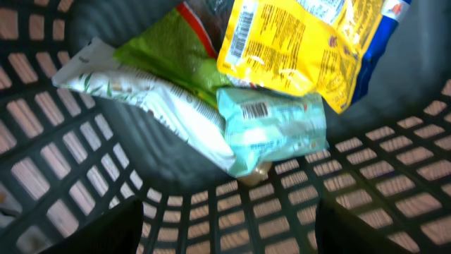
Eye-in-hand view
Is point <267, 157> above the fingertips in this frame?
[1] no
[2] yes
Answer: [2] yes
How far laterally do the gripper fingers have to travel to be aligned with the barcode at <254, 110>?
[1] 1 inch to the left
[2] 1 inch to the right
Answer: [2] 1 inch to the right
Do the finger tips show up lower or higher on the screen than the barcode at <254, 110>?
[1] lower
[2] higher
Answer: [1] lower
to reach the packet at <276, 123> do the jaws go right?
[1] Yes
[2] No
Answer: [1] Yes
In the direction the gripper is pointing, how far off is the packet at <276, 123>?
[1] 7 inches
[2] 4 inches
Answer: [2] 4 inches
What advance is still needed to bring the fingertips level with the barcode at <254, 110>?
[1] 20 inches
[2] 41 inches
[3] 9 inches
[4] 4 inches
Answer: [4] 4 inches
